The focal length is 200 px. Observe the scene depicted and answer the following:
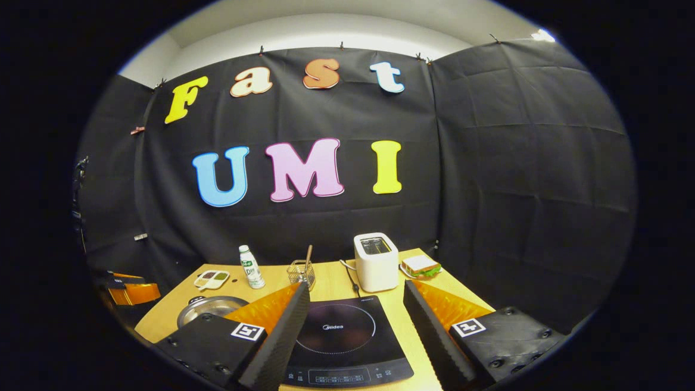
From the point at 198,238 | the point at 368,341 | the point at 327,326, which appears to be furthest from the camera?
the point at 198,238

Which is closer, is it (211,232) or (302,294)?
(302,294)

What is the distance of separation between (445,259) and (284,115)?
1.34m

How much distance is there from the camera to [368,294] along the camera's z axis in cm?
56.1

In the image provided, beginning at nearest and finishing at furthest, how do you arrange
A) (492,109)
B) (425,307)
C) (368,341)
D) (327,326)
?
1. (425,307)
2. (368,341)
3. (327,326)
4. (492,109)

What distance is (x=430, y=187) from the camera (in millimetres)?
1066

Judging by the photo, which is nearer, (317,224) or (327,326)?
(327,326)

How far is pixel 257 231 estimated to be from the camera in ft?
2.93

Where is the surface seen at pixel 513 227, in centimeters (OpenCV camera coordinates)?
(82.6, 17.3, 66.7)

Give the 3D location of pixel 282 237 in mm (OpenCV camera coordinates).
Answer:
(-337, 242, 926)

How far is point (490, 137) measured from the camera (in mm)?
752

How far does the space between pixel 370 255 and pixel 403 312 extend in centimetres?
23.1

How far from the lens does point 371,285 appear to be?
21.95 inches

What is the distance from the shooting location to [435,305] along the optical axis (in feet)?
0.30

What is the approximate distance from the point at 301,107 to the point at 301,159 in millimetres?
311

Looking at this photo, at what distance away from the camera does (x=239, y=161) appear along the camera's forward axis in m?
0.82

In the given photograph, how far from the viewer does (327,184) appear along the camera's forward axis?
0.93 m

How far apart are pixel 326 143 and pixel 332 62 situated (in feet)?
1.95

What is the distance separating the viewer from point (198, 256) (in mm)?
800

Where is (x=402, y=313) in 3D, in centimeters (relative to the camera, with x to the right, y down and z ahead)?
(15.5, 38.4, 42.9)

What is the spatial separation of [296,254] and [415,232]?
2.315 ft

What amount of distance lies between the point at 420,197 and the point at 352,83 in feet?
2.76

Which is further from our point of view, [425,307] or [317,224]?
[317,224]
